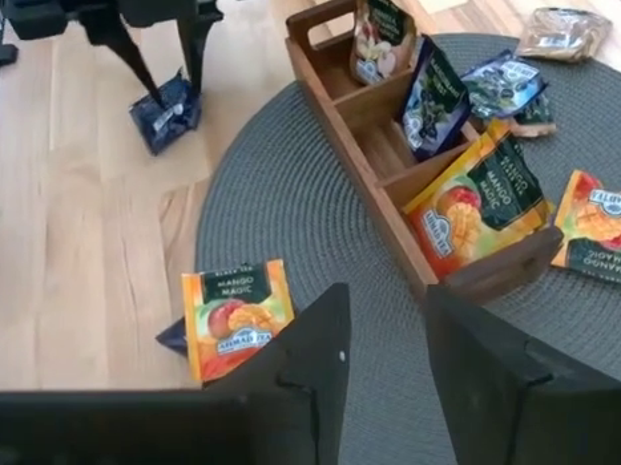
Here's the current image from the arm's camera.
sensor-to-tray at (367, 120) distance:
321 mm.
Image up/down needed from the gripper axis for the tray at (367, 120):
Up.
